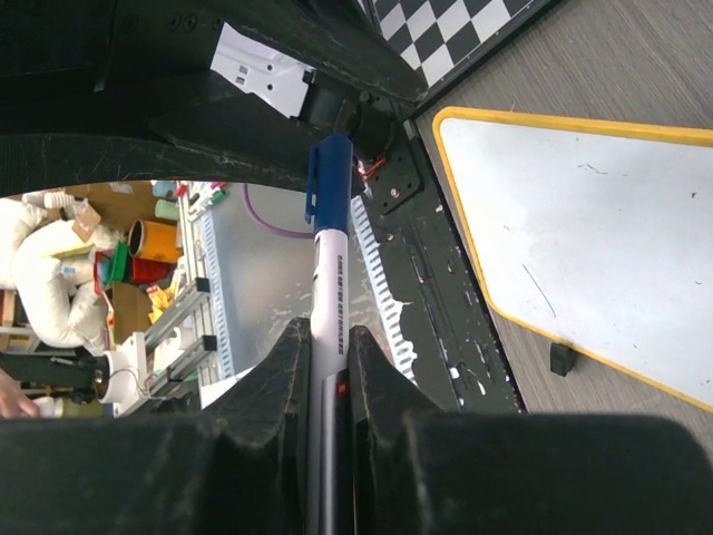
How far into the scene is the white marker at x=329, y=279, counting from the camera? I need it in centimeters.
The distance from the camera to the white marker at x=329, y=279 is 13.1 cm.
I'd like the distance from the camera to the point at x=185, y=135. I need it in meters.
The point at x=185, y=135 appears at a camera distance of 0.146 m.
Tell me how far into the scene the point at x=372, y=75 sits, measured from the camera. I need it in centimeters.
The distance between the lens and the point at x=372, y=75 is 13.9 cm.
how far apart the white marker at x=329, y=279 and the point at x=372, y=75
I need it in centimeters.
A straight line from the white marker at x=329, y=279 to the point at x=372, y=75 would be 6.0 cm long.
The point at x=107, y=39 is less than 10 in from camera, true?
yes
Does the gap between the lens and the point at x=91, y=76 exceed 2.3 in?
yes
